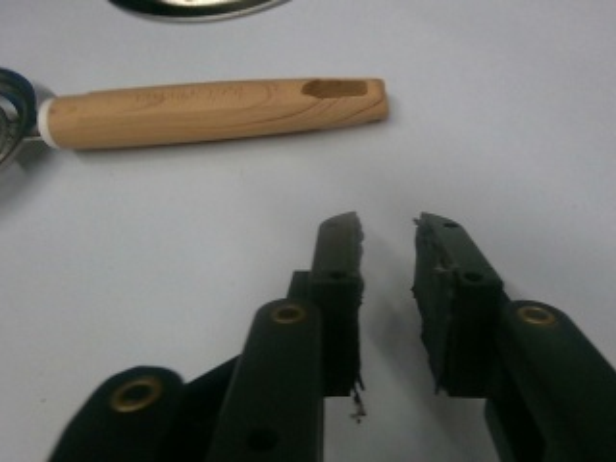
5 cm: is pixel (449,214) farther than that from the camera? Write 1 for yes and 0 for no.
1

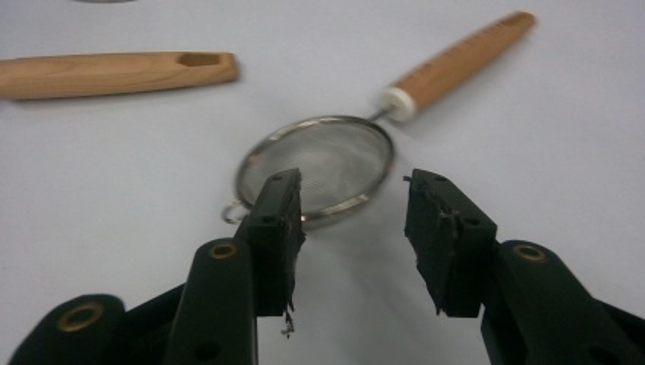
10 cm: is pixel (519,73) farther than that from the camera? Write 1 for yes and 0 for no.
1

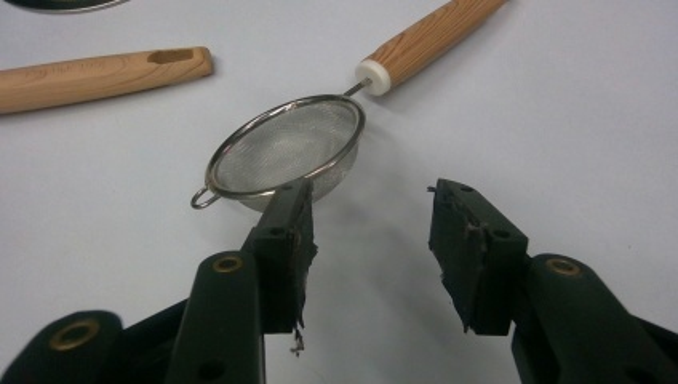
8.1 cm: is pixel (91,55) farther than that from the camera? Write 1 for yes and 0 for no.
1

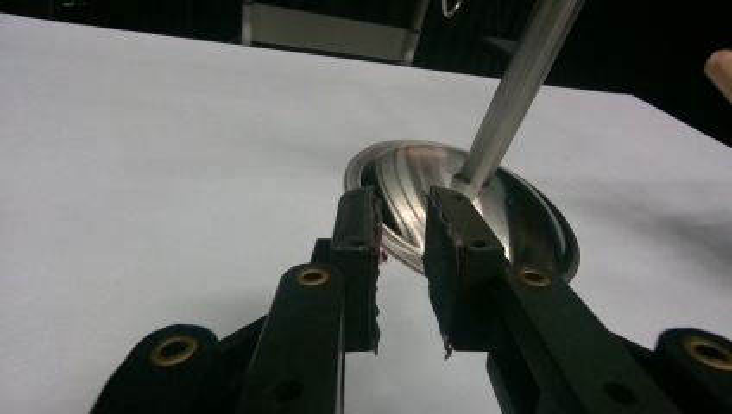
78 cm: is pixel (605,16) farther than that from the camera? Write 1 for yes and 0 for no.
1

